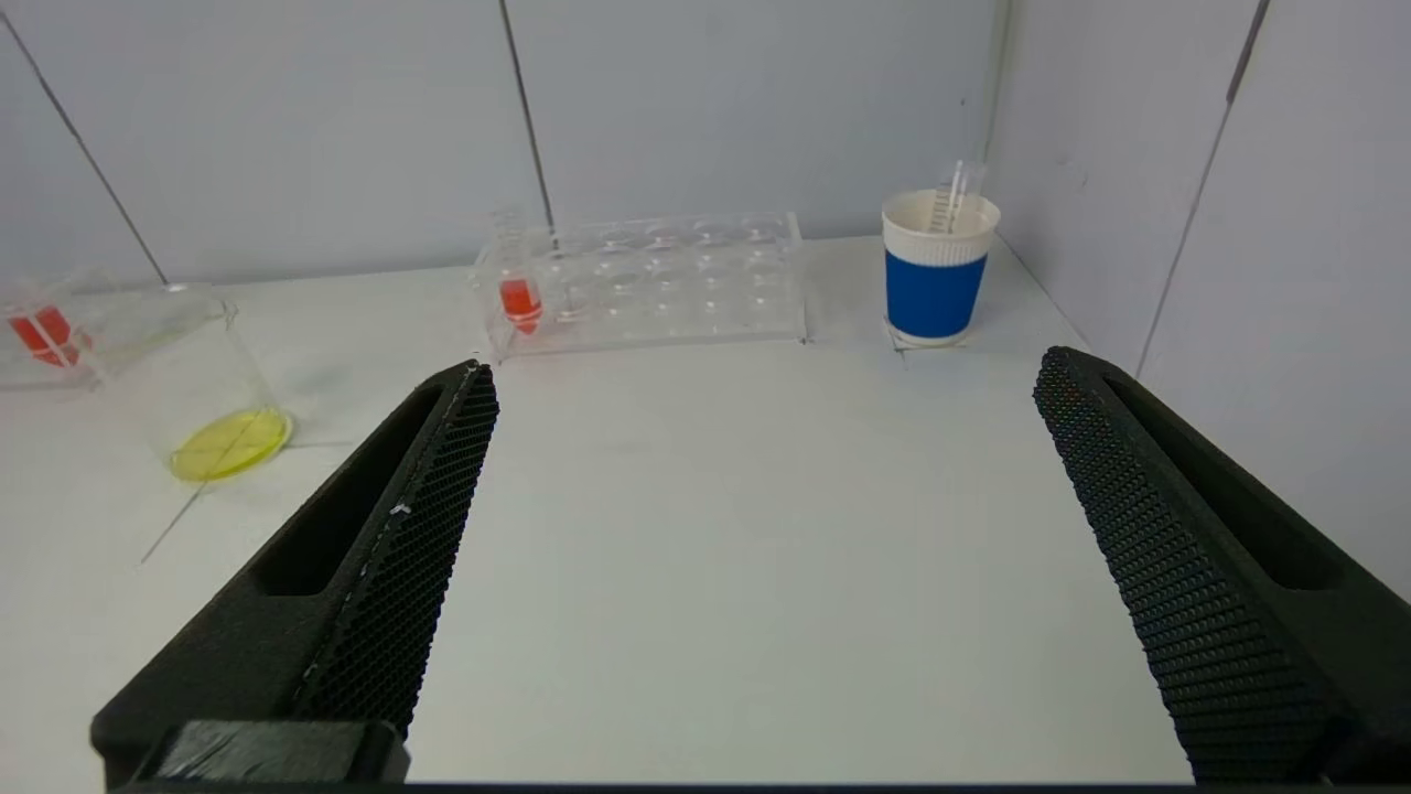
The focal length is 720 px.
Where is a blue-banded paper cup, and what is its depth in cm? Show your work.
Pixel: (933, 260)
Endpoints: (885, 268), (983, 268)
Span in the image = 983 - 885 = 98 px
True span ≈ 6.4 cm
Distance from the camera = focal length · true span / span in the image = 720 · 6.4 / 98 = 47.0 cm
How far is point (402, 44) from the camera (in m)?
0.58
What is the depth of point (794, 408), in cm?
47.2
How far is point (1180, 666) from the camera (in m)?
0.09
